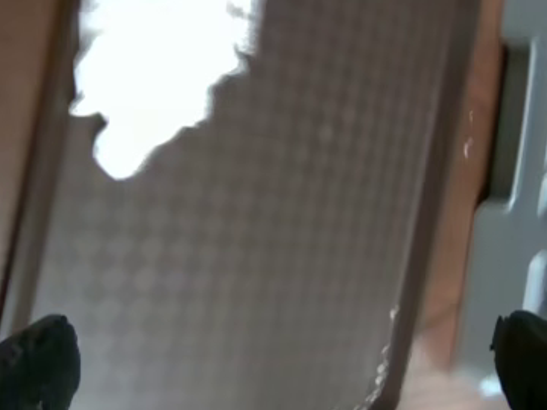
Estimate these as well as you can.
Taking min over x of the image's centre point and the white tissue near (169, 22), which would be picked, the object or the centre? Return JSON. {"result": "the object"}
If this image were displayed normally, would the white tissue show up on the right or left half? Return JSON. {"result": "left"}
